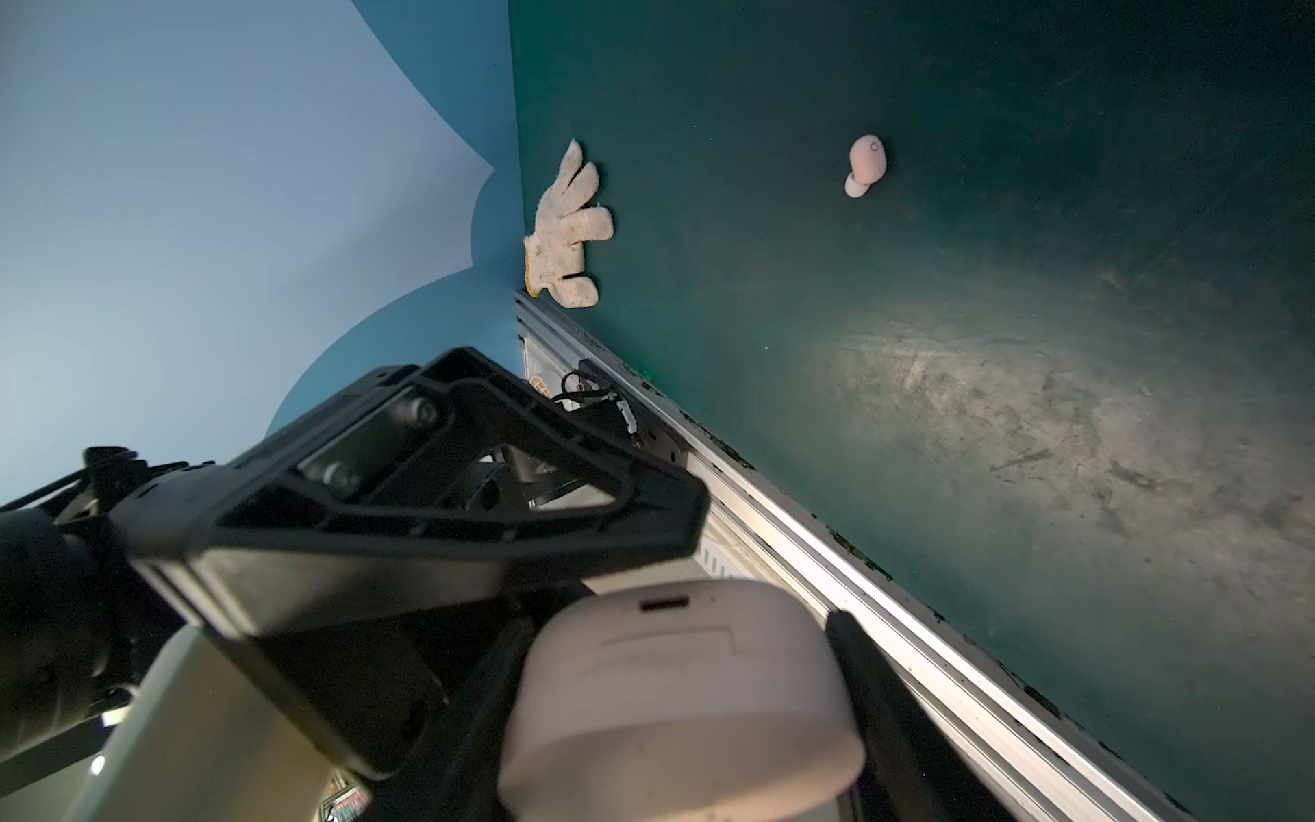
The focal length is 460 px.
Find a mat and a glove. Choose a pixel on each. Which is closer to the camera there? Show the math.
Mat: pixel (997, 427), depth ≈ 22.4 cm
Glove: pixel (569, 228), depth ≈ 49.3 cm
Compare the depths: 22.4 < 49.3
Closer: mat
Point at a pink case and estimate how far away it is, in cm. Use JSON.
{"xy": [683, 662], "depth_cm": 6.9}
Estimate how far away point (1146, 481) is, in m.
0.185
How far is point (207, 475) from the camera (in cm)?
9.8
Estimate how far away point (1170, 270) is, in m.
0.166
